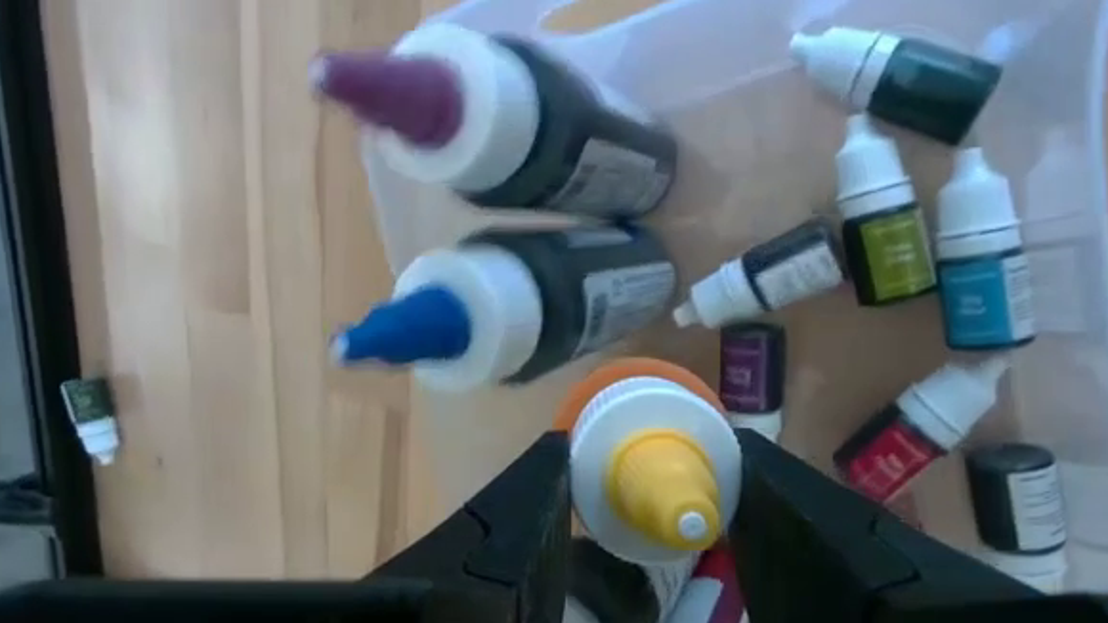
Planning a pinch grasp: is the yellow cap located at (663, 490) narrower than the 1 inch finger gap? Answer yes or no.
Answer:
yes
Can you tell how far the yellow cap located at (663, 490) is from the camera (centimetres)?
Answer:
It's roughly 8.2 centimetres from the lens.
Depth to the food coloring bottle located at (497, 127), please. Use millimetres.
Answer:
Its depth is about 111 millimetres.
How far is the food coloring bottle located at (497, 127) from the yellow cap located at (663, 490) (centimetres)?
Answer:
They're about 7.0 centimetres apart.
